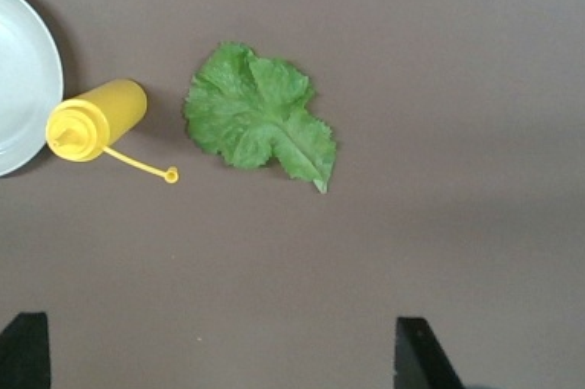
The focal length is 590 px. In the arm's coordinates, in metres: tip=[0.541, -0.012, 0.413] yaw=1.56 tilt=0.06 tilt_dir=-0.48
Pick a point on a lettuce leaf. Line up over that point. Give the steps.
Lettuce leaf: at (248, 116)
Going straight down, the gripper lands at: (262, 107)
Error right in the image ≈ -0.014 m
Error up in the image ≈ -0.009 m
Image right, in the arm's axes = (cos(yaw), sin(yaw)) = (cos(1.56), sin(1.56)) = (0.011, 1.000)
Image up, in the arm's axes = (-sin(yaw), cos(yaw)) = (-1.000, 0.011)
Move = error right * image right + error up * image up = -0.014 * (0.011, 1.000) + (-0.009) * (-1.000, 0.011) = (0.009, -0.014) m
Goal = tip + move = (0.541, -0.012) + (0.009, -0.014) = (0.550, -0.026) m
Length of the move = sqrt(0.009^2 + (-0.014)^2) = 0.017 m
Lined up already (within 0.02 m)? 0.017 < 0.02, so yes
